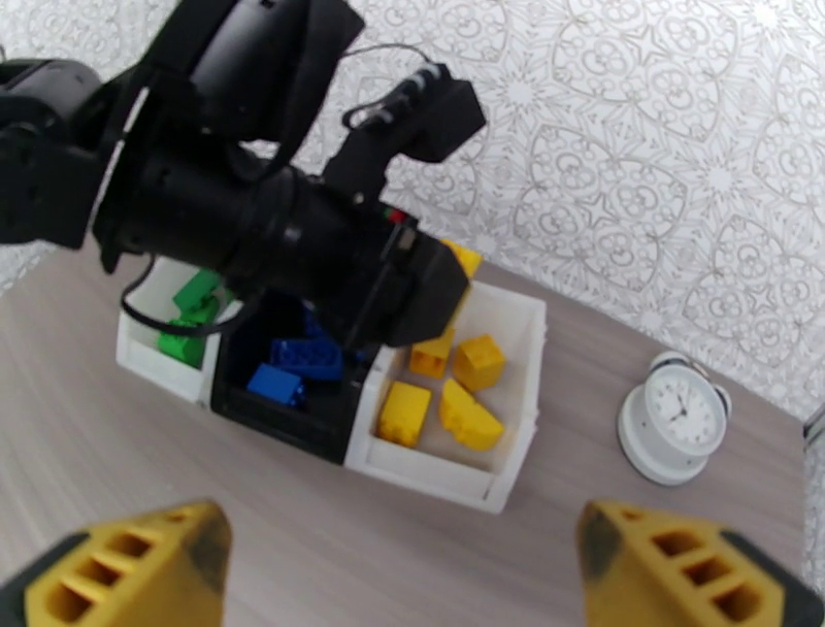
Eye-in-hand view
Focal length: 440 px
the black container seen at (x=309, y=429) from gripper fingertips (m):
0.23
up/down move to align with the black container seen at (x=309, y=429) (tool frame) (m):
down 0.13
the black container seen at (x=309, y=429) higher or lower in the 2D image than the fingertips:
higher
